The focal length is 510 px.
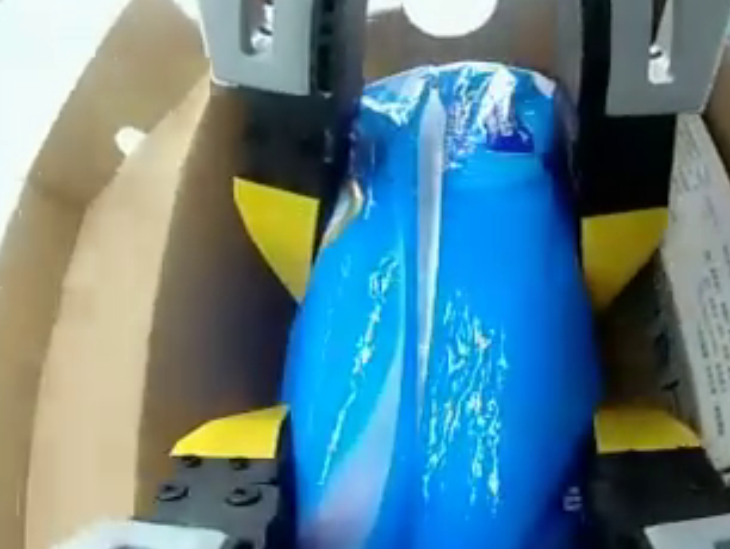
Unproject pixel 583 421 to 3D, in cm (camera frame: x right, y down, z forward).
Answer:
(4.2, 3.0, 9.1)

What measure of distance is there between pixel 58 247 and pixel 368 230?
19.8 cm

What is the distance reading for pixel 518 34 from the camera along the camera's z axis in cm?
13.7

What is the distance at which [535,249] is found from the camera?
99 mm

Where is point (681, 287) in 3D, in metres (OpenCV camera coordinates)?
(0.075, 0.006, 0.105)

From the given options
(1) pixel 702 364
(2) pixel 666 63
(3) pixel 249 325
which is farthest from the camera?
(3) pixel 249 325

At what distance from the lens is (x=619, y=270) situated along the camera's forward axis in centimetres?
10.3

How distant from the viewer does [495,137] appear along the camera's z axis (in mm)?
108

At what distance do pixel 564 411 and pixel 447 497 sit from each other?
27 millimetres

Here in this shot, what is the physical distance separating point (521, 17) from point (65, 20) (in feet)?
1.73

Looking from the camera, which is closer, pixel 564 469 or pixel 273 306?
pixel 564 469

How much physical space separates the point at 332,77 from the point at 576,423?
0.08m

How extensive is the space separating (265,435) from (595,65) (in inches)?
3.67

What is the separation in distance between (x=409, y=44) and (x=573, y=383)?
0.11 meters

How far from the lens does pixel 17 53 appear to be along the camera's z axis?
444 millimetres

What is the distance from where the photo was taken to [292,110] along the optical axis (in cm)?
9.3

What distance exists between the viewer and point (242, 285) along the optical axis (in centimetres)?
14.6

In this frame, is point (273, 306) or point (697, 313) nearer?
point (697, 313)

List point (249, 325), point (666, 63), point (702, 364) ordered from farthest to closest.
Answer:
point (249, 325) > point (702, 364) > point (666, 63)

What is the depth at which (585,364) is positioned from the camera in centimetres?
9.6

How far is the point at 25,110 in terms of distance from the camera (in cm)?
36.6

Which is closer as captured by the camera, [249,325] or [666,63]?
[666,63]

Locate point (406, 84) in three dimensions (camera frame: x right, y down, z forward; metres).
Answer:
(0.010, -0.049, 0.125)
